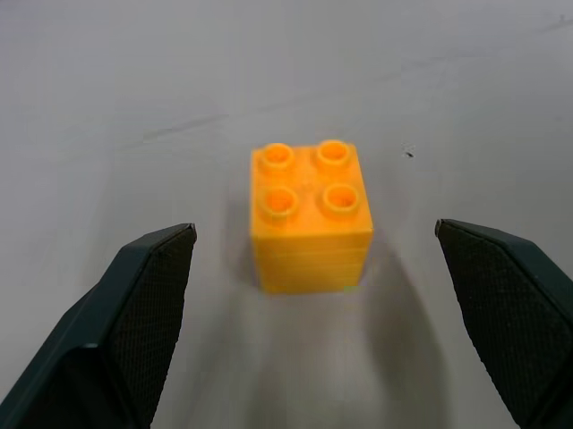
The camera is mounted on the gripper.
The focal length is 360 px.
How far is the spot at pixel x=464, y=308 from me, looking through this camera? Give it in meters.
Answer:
About 0.087 meters.
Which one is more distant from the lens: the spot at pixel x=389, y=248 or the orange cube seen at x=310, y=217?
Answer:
The spot at pixel x=389, y=248.
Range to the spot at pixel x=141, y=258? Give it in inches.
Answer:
About 2.8 inches.
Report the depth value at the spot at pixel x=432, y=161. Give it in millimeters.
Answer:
About 161 millimeters.
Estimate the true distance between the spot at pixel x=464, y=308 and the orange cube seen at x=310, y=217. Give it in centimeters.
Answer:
About 4.6 centimeters.
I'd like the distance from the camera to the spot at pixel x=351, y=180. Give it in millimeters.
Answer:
About 108 millimeters.
